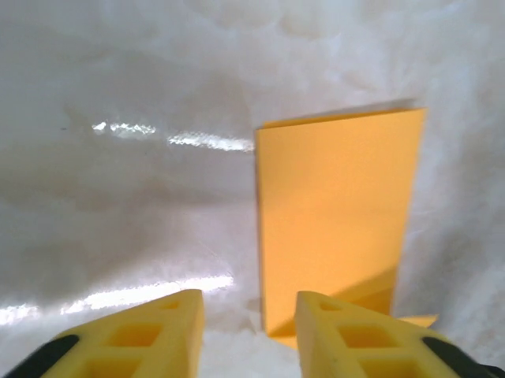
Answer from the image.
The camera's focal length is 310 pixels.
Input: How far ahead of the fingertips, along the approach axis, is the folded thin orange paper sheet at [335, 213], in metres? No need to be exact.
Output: around 0.06 metres
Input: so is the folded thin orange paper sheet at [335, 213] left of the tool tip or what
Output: no
